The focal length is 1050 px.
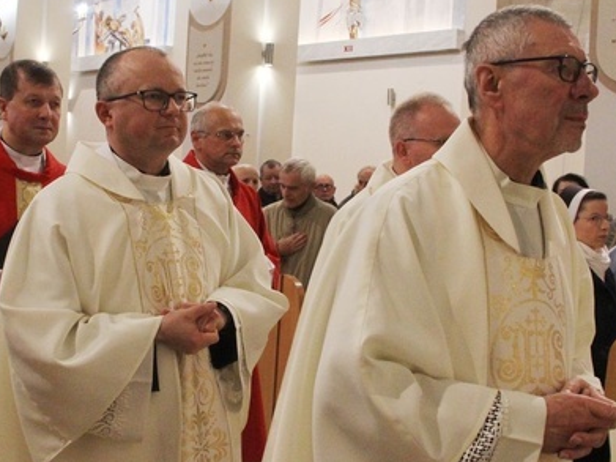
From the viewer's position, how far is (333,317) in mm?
2059

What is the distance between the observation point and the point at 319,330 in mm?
2165

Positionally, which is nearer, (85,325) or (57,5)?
(85,325)

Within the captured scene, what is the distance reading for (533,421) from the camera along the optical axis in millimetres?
1947

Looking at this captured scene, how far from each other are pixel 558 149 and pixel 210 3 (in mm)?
9486

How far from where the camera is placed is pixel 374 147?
604 inches

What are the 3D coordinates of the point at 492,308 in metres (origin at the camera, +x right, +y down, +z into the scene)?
(0.37, 0.16, 2.12)

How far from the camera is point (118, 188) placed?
114 inches

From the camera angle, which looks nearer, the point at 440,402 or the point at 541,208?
the point at 440,402

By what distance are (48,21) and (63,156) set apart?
2.81 metres

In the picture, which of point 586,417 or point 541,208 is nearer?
point 586,417

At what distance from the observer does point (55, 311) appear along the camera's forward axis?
2684mm

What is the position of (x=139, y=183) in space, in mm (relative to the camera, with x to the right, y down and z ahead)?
(-482, -135, 2999)

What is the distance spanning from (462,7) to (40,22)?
583 centimetres

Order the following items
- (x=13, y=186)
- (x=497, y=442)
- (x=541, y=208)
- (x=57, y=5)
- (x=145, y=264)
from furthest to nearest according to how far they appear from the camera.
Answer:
(x=57, y=5) > (x=13, y=186) > (x=145, y=264) > (x=541, y=208) > (x=497, y=442)

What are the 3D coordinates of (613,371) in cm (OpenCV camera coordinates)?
(90, 41, 313)

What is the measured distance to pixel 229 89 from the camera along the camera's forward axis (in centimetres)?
1085

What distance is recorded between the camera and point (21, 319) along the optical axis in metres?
2.67

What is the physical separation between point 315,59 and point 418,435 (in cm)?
1454

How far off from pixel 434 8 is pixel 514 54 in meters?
12.8

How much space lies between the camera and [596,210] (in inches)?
191

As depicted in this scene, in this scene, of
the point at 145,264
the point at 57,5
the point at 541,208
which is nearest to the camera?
the point at 541,208

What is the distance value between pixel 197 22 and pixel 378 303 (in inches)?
391
